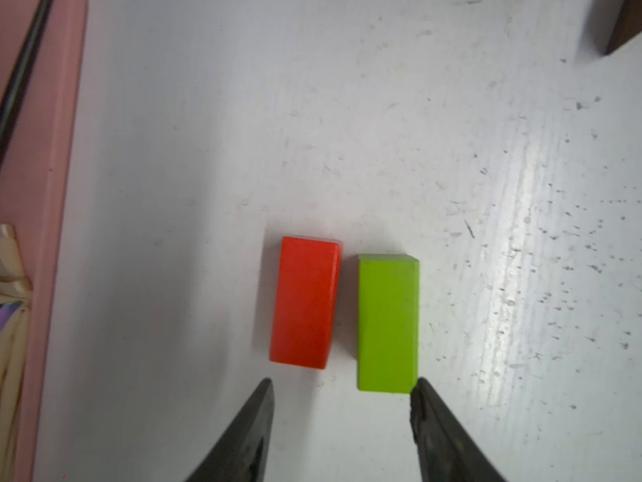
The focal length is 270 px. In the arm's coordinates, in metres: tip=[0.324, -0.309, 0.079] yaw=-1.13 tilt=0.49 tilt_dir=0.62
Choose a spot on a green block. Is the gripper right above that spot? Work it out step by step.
Green block: pixel (388, 323)
Where the gripper would land: (352, 328)
Offset right in the image: about 0.019 m
Offset up in the image: about 0.011 m
Image right, in the arm's axes = (cos(yaw), sin(yaw)) = (cos(-1.13), sin(-1.13)) = (0.427, -0.904)
Image up, in the arm's axes = (-sin(yaw), cos(yaw)) = (0.904, 0.427)
Move = offset right * image right + offset up * image up = 0.019 * (0.427, -0.904) + 0.011 * (0.904, 0.427) = (0.018, -0.012) m
Target = tip + move = (0.324, -0.309) + (0.018, -0.012) = (0.342, -0.321) m
Length of the move = sqrt(0.018^2 + (-0.012)^2) = 0.022 m
Lined up (within 0.02 m)? 0.022 >= 0.02, so no
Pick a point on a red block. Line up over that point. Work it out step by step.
Red block: pixel (303, 303)
Where the gripper would land: (352, 328)
Offset right in the image: about -0.023 m
Offset up in the image: about 0.020 m
Image right, in the arm's axes = (cos(yaw), sin(yaw)) = (cos(-1.13), sin(-1.13)) = (0.427, -0.904)
Image up, in the arm's axes = (-sin(yaw), cos(yaw)) = (0.904, 0.427)
Move = offset right * image right + offset up * image up = -0.023 * (0.427, -0.904) + 0.020 * (0.904, 0.427) = (0.008, 0.029) m
Target = tip + move = (0.324, -0.309) + (0.008, 0.029) = (0.332, -0.280) m
Length of the move = sqrt(0.008^2 + 0.029^2) = 0.030 m
Lined up before moving (within 0.02 m)? 0.030 >= 0.02, so no
